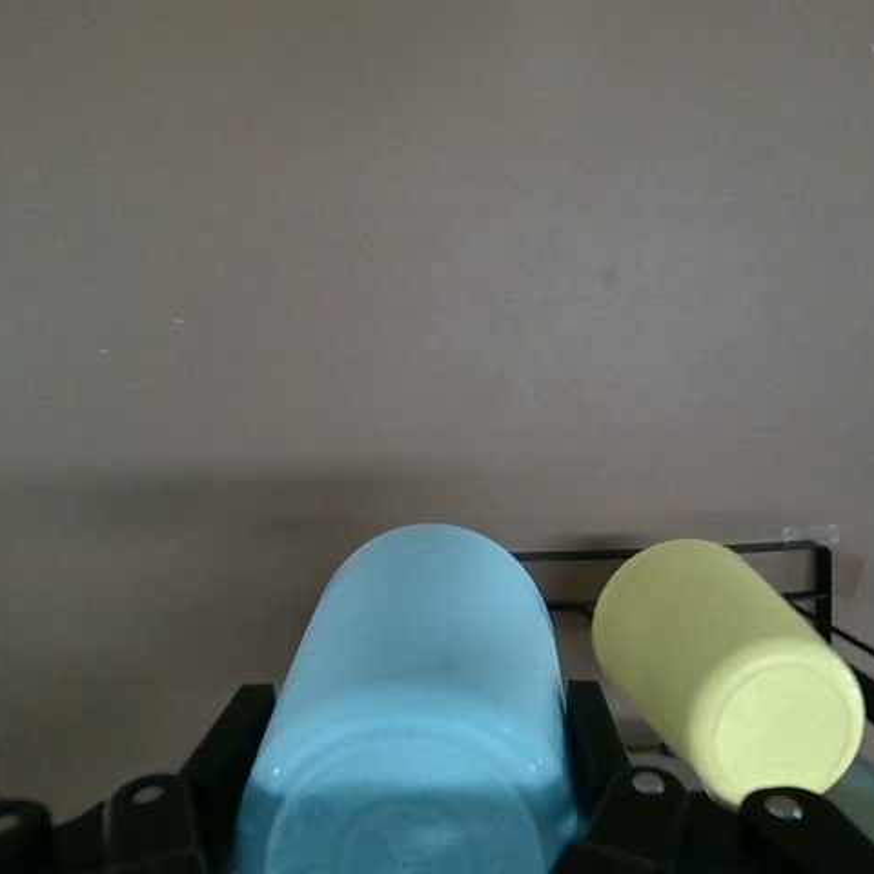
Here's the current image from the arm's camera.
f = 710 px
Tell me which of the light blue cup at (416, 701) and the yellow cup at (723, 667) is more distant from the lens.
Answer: The yellow cup.
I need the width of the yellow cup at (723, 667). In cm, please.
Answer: It's about 6.1 centimetres across.
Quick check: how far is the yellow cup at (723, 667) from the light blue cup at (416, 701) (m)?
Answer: Close to 0.127 metres.
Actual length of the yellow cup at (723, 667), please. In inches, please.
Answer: Around 4.1 inches, longest side.
